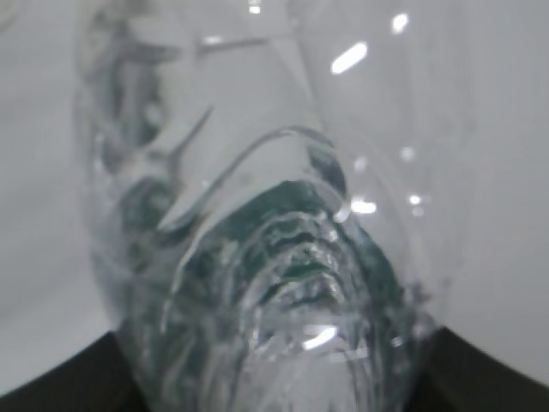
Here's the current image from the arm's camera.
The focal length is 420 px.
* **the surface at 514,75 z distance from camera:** 30.2 centimeters.
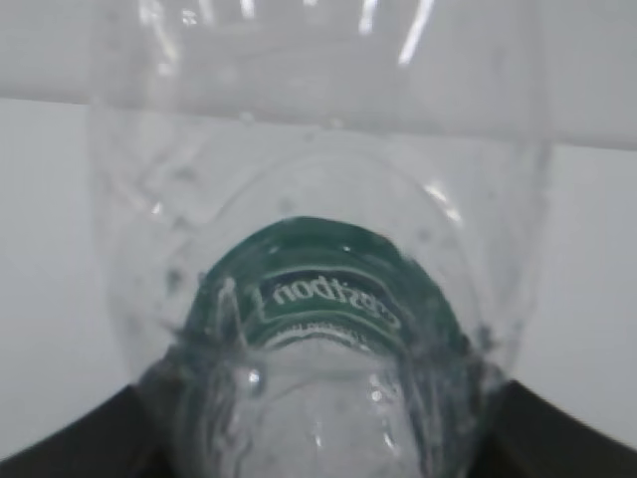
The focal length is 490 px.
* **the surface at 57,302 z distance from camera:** 22.9 centimeters.
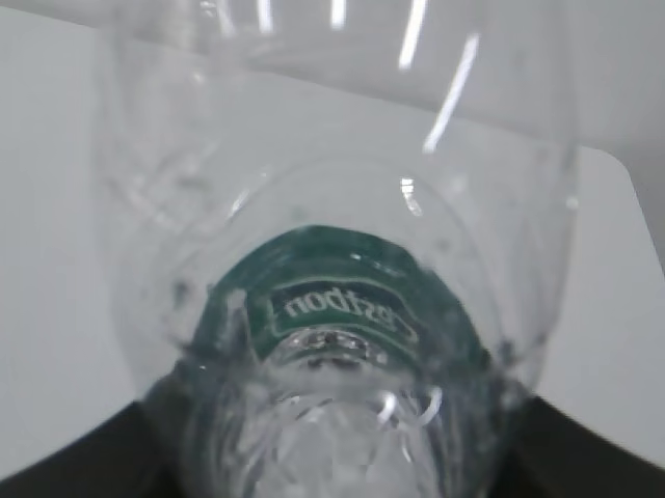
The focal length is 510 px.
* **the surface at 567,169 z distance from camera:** 48.7 centimeters.
